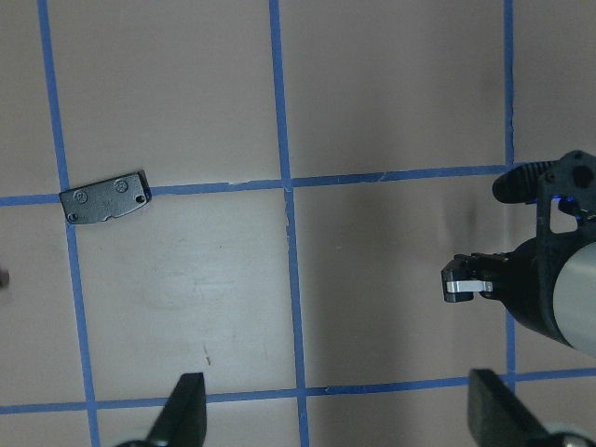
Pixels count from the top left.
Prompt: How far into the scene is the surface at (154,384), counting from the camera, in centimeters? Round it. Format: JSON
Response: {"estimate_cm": 50}

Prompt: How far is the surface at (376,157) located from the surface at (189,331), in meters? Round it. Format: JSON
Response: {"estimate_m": 0.29}

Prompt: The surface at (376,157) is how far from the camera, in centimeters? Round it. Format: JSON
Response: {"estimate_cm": 47}

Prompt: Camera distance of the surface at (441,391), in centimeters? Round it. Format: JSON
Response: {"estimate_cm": 50}

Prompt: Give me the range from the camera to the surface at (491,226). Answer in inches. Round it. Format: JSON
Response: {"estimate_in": 19}

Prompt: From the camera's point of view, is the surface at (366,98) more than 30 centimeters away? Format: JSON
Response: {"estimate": true}

